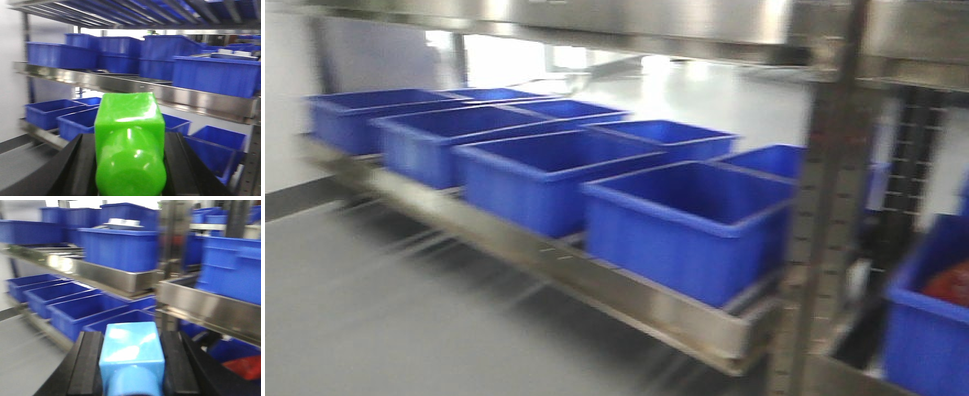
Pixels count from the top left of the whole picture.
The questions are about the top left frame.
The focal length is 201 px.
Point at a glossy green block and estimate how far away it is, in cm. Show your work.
Position in the image: (129, 138)
Edge pixels: (95, 145), (164, 143)
Size in the image = sqrt((164 - 95)^2 + (145 - 143)^2) = 69 px
Physical size ≈ 3.2 cm
Depth = focal length * physical size / size in the image = 201 * 3.2 / 69 = 9.3 cm
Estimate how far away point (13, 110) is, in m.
2.303
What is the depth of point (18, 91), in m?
2.301
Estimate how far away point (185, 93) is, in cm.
100.2
